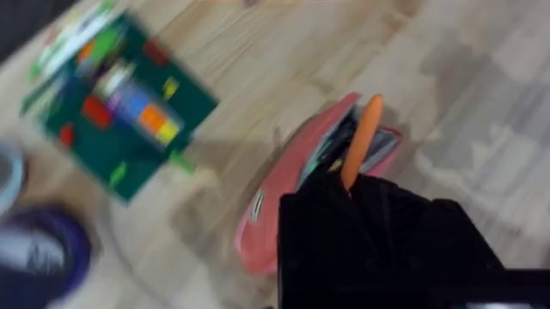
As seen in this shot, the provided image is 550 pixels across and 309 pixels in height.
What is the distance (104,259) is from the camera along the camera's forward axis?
35.9 cm

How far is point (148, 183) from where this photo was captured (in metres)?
0.376

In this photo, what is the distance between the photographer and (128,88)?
31.7 cm

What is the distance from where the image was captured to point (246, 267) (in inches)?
15.20

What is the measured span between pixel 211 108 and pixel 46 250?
0.229 m

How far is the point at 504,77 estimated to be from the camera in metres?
0.491

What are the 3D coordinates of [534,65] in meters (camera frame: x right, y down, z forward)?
(0.423, -0.149, 0.506)

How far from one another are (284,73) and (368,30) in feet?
0.471

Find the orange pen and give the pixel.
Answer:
[363, 140]

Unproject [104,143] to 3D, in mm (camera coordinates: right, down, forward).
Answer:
(-197, -16, 367)

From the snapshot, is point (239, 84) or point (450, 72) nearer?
point (239, 84)

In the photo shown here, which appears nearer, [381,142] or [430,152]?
[381,142]

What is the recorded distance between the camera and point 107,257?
0.360m

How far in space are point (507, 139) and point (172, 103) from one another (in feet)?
1.626

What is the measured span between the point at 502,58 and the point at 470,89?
0.083 meters

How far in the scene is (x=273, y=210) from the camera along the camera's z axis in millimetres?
327

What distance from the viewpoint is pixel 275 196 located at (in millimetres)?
335

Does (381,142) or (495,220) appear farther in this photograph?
(495,220)
